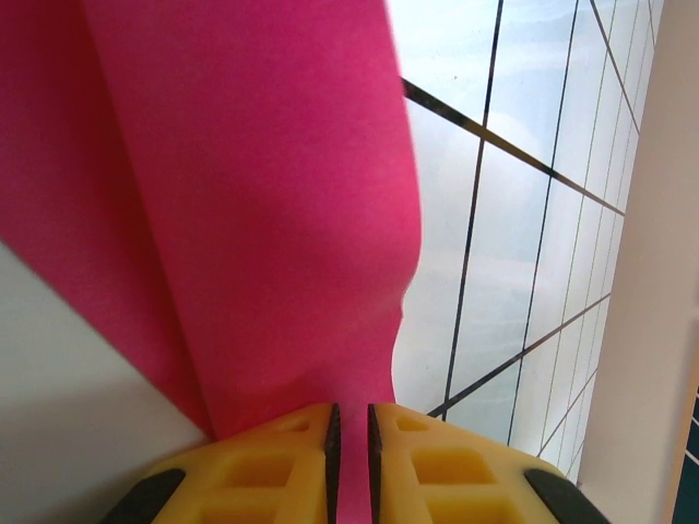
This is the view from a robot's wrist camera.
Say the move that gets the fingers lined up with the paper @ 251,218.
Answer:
Left 0.018 meters; up 0.046 meters
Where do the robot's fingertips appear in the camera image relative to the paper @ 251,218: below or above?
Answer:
Below
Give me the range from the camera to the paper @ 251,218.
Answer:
About 0.075 meters
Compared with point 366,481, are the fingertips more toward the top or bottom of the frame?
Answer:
Top
